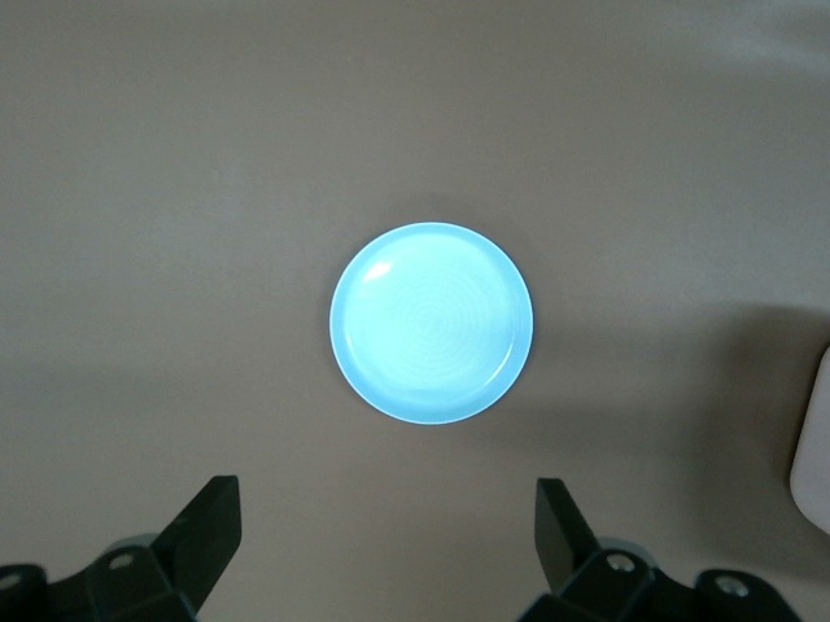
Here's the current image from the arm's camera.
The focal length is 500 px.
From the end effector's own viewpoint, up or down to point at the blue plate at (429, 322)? Up
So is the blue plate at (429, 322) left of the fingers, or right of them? Right
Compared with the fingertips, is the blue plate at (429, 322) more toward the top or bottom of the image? Top
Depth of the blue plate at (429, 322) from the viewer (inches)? About 18.6 inches
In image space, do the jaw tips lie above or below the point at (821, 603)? Above
